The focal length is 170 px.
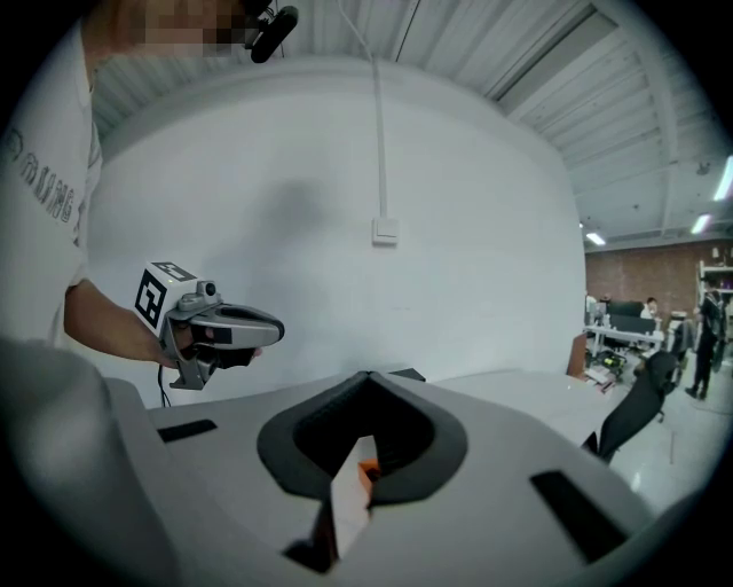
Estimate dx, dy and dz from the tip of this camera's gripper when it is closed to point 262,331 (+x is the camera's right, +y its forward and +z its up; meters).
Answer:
(-0.108, 0.060, 0.010)

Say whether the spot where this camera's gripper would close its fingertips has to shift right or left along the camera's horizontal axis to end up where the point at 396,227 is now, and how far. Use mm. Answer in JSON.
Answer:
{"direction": "right", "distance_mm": 96}

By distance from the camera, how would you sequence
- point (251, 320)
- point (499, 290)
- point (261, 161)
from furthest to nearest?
point (499, 290)
point (261, 161)
point (251, 320)

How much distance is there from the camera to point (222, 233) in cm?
48.3

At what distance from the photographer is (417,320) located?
614 mm

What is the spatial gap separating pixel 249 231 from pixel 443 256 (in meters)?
0.71

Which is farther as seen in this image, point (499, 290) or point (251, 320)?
point (499, 290)

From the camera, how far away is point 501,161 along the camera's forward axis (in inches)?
26.98

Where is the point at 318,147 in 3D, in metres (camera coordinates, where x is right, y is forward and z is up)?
(-0.193, 0.528, 0.548)

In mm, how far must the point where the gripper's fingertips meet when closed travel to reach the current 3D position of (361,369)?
526

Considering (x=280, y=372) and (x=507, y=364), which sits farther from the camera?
(x=507, y=364)

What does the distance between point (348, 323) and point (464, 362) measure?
526 mm

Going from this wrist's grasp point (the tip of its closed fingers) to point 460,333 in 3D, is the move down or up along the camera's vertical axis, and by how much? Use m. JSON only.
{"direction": "down", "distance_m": 0.116}

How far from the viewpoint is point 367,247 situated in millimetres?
573

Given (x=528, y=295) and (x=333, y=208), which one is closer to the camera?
(x=333, y=208)

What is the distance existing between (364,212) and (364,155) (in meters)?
0.25

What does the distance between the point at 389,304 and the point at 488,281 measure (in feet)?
1.52

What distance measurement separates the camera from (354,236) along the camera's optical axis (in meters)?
0.56

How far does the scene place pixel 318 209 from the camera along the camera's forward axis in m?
0.54

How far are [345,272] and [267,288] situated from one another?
0.27 metres

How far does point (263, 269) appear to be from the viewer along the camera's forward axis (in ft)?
1.70

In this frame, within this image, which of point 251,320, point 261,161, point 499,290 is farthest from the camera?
point 499,290

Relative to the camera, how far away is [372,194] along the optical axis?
57.1 cm

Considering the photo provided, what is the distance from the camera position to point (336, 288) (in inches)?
22.07

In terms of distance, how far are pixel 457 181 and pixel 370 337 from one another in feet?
2.44

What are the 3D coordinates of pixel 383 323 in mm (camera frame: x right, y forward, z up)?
(46, 592, -111)

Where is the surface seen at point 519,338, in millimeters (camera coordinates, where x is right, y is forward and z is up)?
(785, 724, -246)
